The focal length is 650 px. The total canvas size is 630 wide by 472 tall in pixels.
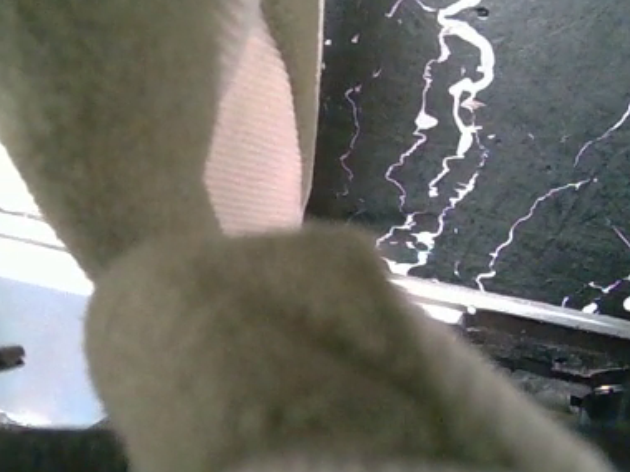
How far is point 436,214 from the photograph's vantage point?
0.257 m

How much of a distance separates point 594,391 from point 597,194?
144 mm

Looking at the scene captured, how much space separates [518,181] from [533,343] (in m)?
0.121

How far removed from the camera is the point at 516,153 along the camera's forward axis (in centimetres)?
22.1

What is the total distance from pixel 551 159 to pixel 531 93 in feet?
0.101

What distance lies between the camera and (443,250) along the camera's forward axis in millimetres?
279

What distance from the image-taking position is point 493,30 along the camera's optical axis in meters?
0.181

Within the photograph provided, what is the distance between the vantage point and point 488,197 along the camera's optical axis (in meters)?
0.243

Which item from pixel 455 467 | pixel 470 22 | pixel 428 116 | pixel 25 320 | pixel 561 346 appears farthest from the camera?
pixel 25 320

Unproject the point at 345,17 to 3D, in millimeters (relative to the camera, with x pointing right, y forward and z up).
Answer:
(8, 185, 62)

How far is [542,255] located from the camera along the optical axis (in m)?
0.269

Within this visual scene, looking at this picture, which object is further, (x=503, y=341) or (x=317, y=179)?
(x=503, y=341)

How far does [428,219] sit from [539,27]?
0.323 feet

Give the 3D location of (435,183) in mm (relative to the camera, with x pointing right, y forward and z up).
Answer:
(43, 242, 19)

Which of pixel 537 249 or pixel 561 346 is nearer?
pixel 537 249

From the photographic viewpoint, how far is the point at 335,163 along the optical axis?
0.793 feet

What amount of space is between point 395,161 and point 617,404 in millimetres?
176

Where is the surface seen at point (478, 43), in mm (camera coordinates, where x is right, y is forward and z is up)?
(45, 186, 54)

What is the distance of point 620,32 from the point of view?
0.574 feet

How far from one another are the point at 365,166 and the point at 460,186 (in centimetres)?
3.5

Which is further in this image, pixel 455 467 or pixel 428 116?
pixel 428 116

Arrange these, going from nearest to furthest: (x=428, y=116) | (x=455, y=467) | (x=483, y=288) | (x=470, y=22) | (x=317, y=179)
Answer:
(x=455, y=467) < (x=470, y=22) < (x=428, y=116) < (x=317, y=179) < (x=483, y=288)

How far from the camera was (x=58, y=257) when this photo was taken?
359 mm
